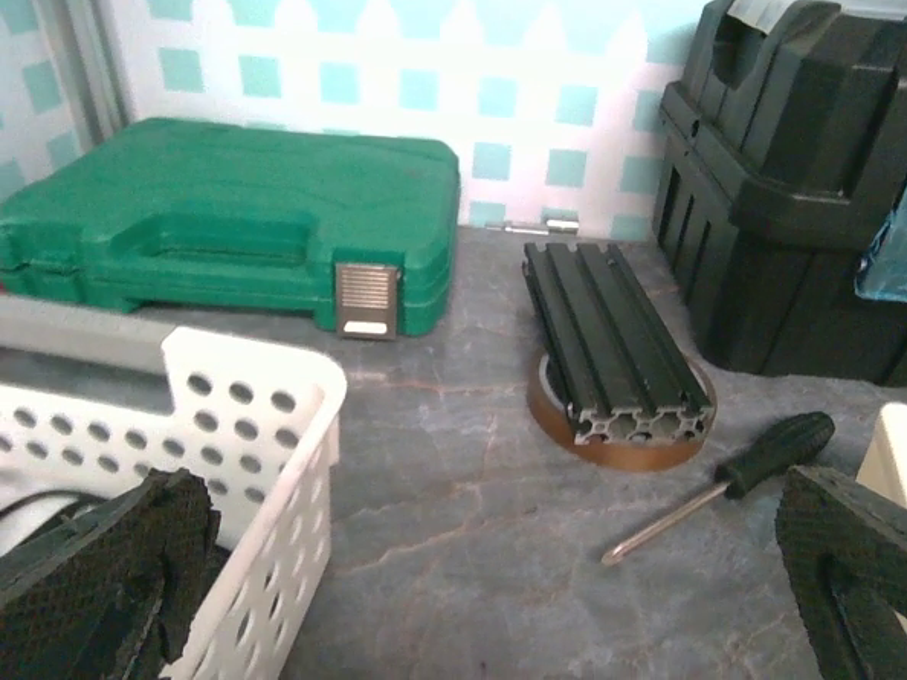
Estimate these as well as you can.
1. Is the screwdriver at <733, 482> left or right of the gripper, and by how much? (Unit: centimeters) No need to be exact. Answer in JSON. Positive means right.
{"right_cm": 10}
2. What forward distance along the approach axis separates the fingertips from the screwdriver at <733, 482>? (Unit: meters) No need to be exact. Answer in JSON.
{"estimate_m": 0.13}
